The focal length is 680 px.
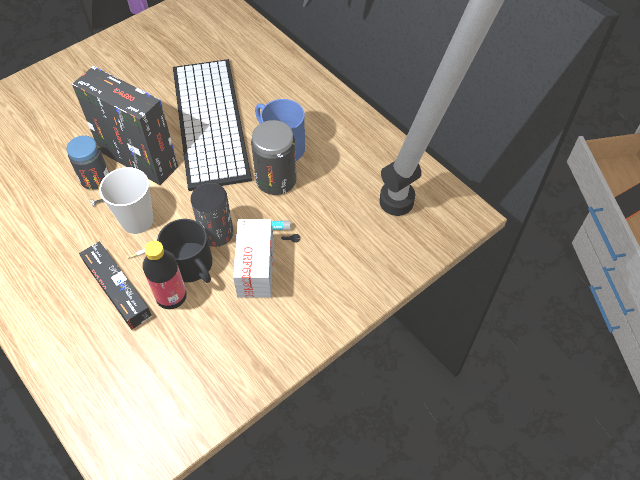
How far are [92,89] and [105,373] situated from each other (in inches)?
20.57

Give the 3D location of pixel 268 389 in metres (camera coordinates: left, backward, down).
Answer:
(0.087, -1.161, 0.253)

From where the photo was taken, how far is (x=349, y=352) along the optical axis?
85.10 inches

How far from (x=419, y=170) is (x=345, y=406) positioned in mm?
1011

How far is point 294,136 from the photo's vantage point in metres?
1.37

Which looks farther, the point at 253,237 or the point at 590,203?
the point at 590,203

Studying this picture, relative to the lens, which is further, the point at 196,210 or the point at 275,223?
the point at 275,223

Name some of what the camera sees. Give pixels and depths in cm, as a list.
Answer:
- jar (87, 161): 132.1 cm
- box (115, 285): 122.9 cm

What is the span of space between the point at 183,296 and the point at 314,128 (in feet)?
1.59

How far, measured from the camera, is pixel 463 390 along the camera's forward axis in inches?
82.41

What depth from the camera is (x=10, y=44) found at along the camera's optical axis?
2943 millimetres

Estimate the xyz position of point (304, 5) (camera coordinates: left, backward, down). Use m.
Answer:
(0.029, -1.270, -0.435)

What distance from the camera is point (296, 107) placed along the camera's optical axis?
1.40 metres

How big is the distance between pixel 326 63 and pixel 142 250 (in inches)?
27.25

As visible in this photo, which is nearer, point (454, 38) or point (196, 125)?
point (454, 38)

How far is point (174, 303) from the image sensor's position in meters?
1.23

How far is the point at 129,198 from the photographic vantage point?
133.9 centimetres

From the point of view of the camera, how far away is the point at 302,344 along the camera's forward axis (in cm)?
120.6
